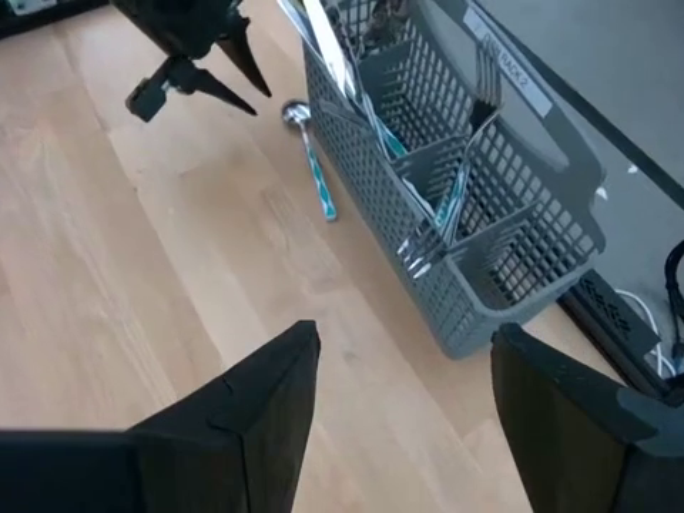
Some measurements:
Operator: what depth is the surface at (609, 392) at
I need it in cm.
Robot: 7.0 cm
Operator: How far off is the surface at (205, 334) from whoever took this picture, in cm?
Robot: 43.0 cm
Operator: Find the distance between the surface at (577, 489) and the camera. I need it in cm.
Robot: 6.9 cm
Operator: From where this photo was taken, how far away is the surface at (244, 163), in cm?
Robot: 51.8 cm
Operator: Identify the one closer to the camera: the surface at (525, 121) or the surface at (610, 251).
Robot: the surface at (525, 121)
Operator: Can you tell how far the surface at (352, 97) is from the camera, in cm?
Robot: 38.5 cm
